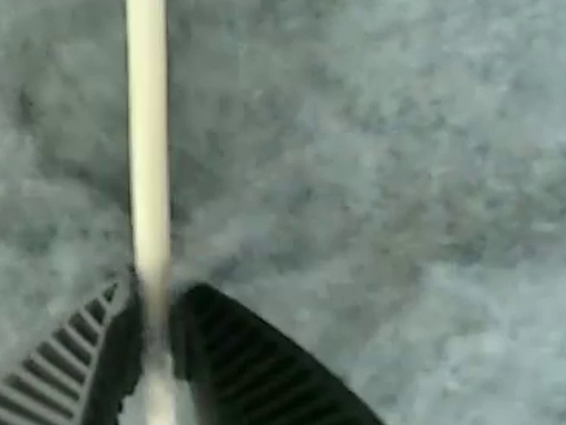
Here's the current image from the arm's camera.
How far apart are the spot at pixel (141, 140) and the spot at pixel (2, 393) in real space, point to point? Use a full sentence. Answer: Measured in 3D, the distance from the spot at pixel (141, 140) to the spot at pixel (2, 393) is 44mm.
How far apart are the spot at pixel (438, 36) and the spot at pixel (278, 361) in real space, point to point? Use a full sentence. Answer: Measured in 3D, the distance from the spot at pixel (438, 36) to the spot at pixel (278, 361) is 57mm.
How far apart are the spot at pixel (534, 131) and the spot at pixel (19, 358) in real space, point to point? Use a full sentence. Answer: Measured in 3D, the distance from the spot at pixel (534, 131) to the spot at pixel (19, 358) is 89mm.
So how far away from us is the spot at pixel (278, 361) in this picture? Tell me briefly. Answer: The depth of the spot at pixel (278, 361) is 106mm.
Which of these two is further from the camera: the spot at pixel (2, 393), the spot at pixel (293, 139)? Use a full sentence. Answer: Between the spot at pixel (2, 393) and the spot at pixel (293, 139), the object deeper in the scene is the spot at pixel (293, 139).
